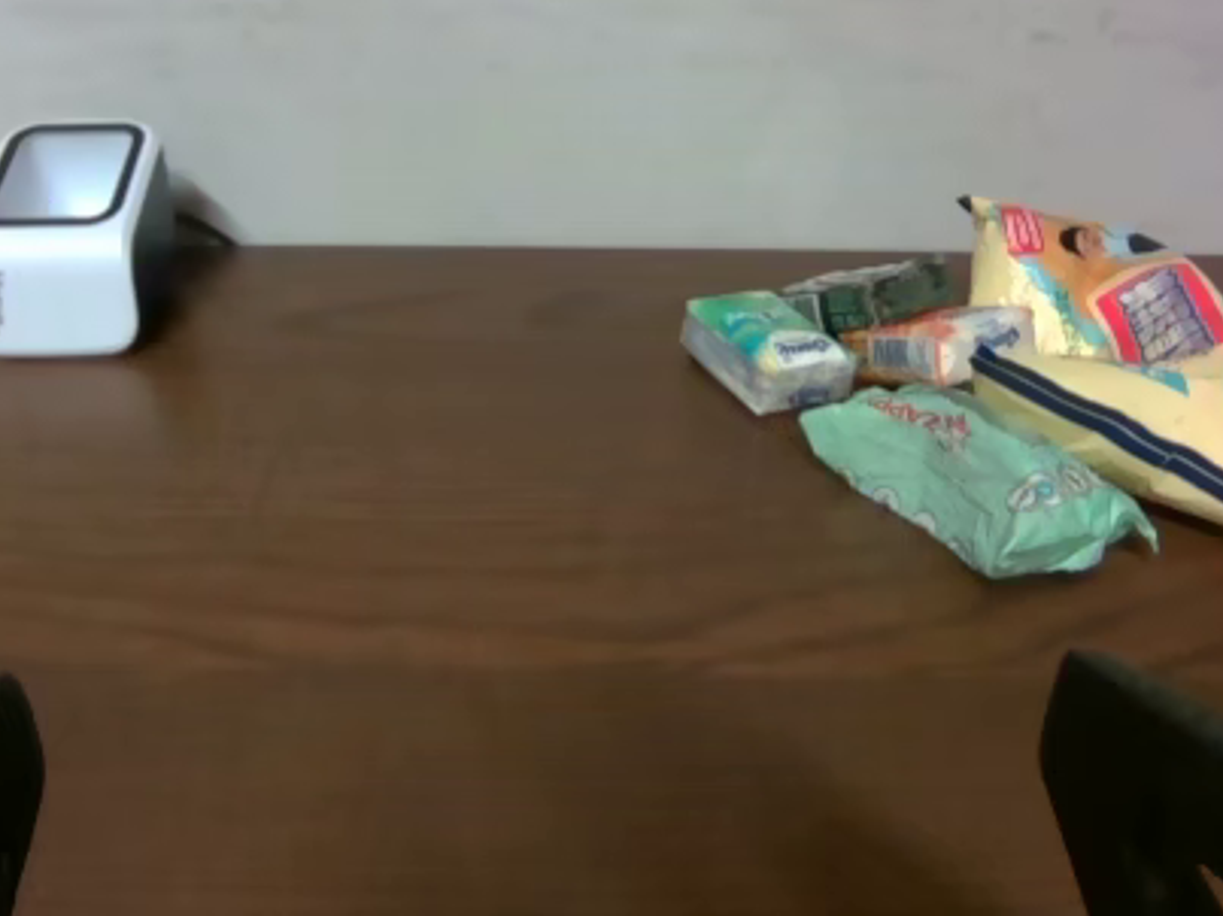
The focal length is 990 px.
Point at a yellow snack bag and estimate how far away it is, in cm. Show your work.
Location: (1163, 423)
Opposite edges: (1139, 491), (1186, 360)
Apparent span = sqrt((1186 - 1139)^2 + (491 - 360)^2) = 139 px
Actual span ≈ 5.4 cm
Distance = focal length * actual span / apparent span = 990 * 5.4 / 139 = 38.5 cm
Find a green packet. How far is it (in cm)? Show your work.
Location: (969, 477)
Opposite edges: (850, 399), (1096, 560)
Apparent span = sqrt((1096 - 850)^2 + (560 - 399)^2) = 294 px
Actual span ≈ 10.4 cm
Distance = focal length * actual span / apparent span = 990 * 10.4 / 294 = 35.0 cm
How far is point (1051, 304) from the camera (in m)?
0.453
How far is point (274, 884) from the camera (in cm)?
25.9
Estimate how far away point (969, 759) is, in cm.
29.1
